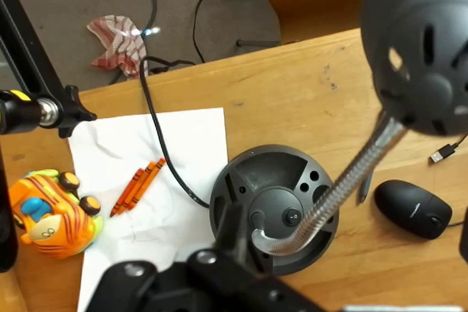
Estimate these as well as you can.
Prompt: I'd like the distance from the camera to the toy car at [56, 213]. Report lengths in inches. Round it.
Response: 20in

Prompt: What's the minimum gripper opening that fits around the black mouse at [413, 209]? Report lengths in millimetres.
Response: 60mm

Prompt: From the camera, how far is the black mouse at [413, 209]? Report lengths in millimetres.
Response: 527mm

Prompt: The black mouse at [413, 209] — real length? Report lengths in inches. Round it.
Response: 4in

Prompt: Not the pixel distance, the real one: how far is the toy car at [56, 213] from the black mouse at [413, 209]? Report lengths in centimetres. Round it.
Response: 46cm

